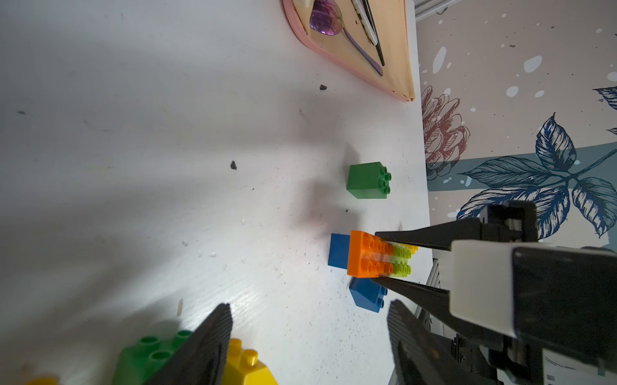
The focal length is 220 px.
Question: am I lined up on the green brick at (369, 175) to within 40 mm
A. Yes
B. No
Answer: B. No

